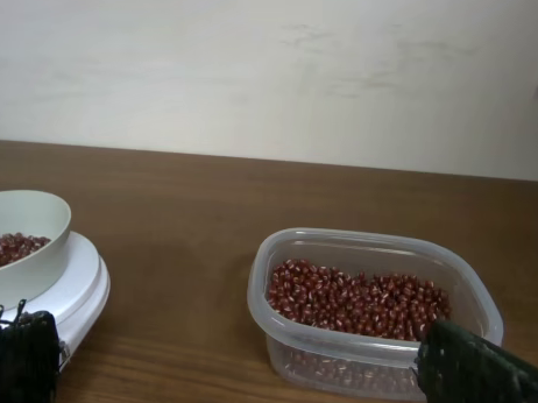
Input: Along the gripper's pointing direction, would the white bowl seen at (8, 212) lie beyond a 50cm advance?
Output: no
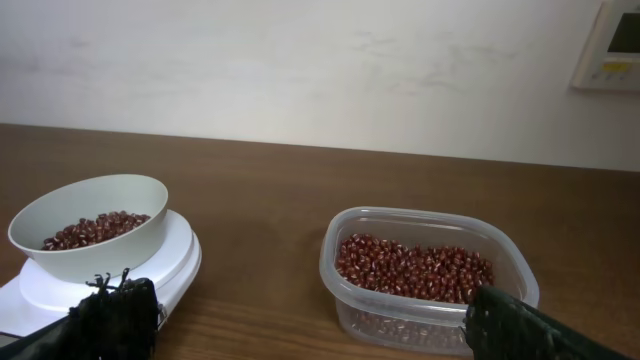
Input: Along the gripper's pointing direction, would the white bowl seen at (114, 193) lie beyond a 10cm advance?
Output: yes
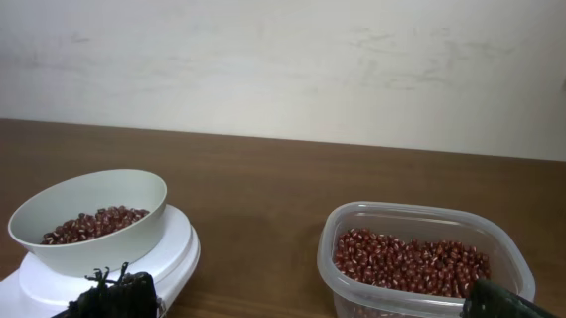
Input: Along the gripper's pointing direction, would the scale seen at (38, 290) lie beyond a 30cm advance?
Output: no
